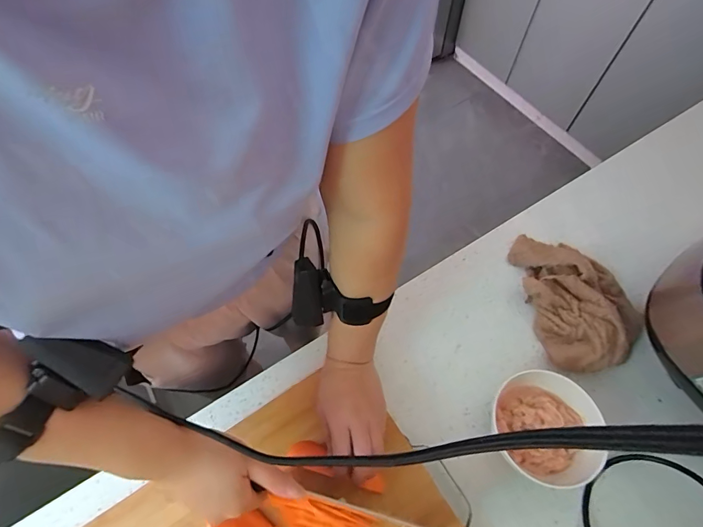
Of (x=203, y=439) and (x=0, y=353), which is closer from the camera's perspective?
(x=0, y=353)

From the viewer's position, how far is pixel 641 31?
138.4 cm

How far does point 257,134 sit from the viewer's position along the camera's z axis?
8.09 inches

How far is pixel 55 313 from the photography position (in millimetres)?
238

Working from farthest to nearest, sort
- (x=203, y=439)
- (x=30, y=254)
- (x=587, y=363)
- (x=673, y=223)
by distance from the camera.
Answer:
(x=673, y=223) → (x=587, y=363) → (x=203, y=439) → (x=30, y=254)

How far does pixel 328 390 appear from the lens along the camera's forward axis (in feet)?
1.46

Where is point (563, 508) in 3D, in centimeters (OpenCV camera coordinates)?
(23.4, 27.2, 45.4)

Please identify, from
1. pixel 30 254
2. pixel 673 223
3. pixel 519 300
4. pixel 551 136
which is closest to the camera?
pixel 30 254

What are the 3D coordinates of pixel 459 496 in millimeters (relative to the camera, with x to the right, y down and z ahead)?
(121, 263, 456)

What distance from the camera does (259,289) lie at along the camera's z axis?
40.3 centimetres

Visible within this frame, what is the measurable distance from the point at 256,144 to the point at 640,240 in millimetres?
984

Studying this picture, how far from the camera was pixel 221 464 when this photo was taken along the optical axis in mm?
331

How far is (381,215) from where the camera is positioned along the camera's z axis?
0.990 ft

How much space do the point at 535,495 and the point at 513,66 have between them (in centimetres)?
200.2

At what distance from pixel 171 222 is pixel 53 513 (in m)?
0.47

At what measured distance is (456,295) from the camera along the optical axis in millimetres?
577

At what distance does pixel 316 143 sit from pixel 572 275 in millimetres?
442

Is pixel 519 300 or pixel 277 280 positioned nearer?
pixel 277 280

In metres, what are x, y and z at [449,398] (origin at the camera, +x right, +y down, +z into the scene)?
(0.124, 0.172, 0.509)

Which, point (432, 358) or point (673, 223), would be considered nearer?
point (432, 358)

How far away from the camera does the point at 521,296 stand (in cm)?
56.7

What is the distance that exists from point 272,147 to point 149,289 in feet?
0.46

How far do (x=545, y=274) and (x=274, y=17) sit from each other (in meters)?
0.52
